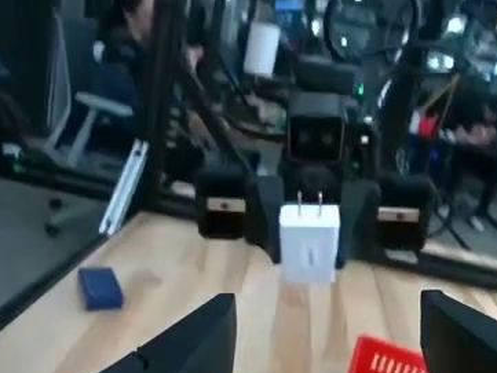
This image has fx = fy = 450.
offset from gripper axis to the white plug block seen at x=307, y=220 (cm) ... 0.3 to the left, 3.0 down
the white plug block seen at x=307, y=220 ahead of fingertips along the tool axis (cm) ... 16.5
